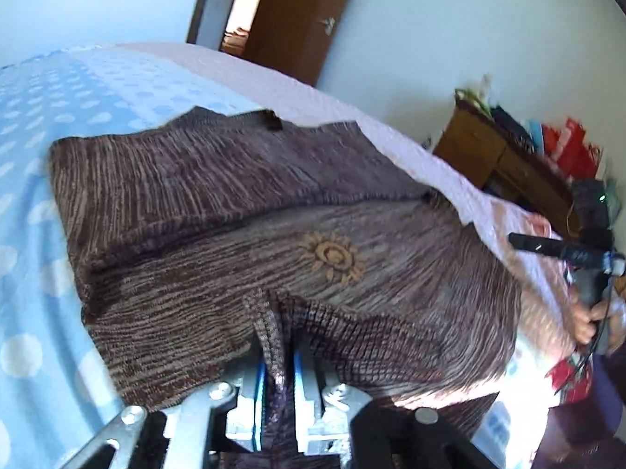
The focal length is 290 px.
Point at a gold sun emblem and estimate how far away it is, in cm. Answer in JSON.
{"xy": [333, 252], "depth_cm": 22.3}
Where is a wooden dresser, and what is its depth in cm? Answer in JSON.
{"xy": [475, 145], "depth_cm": 112.5}
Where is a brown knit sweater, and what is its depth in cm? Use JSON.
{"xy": [209, 229], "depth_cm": 19.9}
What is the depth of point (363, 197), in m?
0.303
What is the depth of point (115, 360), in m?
0.116
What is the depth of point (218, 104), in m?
0.391
